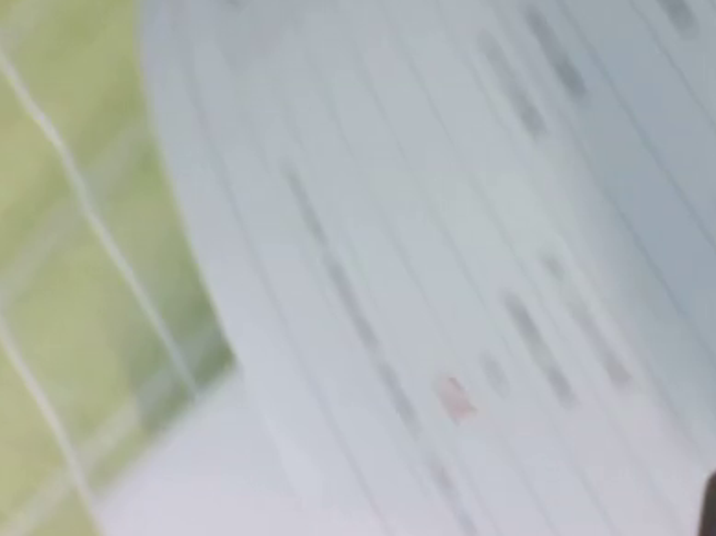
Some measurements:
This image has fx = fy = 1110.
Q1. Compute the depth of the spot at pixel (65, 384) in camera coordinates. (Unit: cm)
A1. Somewhere near 25 centimetres.

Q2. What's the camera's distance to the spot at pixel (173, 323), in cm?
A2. About 23 centimetres from the camera.

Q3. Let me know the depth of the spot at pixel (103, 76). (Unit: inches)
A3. Around 10 inches.

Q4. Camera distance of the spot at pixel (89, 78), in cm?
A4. Maybe 25 centimetres.

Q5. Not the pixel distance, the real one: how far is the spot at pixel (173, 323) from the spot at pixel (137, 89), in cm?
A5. About 5 centimetres.

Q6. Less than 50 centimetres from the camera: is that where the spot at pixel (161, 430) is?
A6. yes

